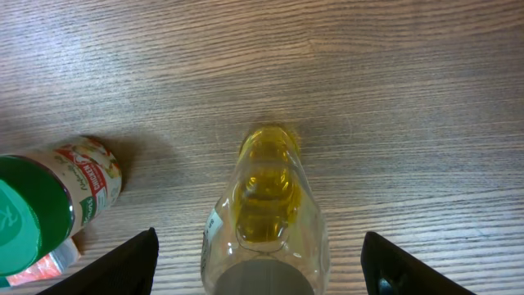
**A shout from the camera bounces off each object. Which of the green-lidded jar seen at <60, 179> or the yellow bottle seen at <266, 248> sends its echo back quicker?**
the yellow bottle

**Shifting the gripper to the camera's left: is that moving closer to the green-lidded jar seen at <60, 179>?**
yes

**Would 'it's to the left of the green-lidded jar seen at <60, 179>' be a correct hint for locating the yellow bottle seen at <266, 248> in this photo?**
no

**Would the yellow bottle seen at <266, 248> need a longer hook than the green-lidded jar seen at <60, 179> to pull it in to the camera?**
no

